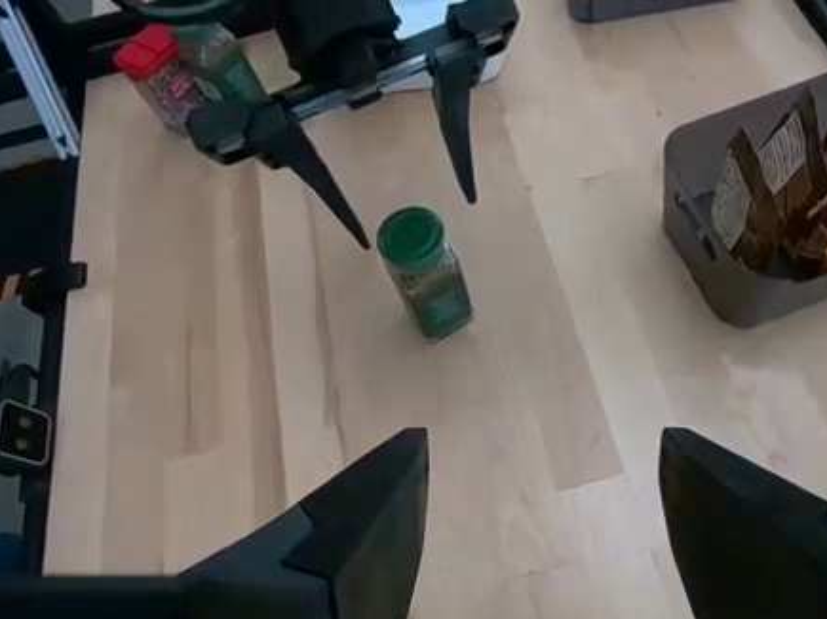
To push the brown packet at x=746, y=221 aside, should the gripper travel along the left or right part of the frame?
Right.
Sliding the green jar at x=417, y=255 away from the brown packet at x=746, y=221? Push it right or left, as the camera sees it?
Left.
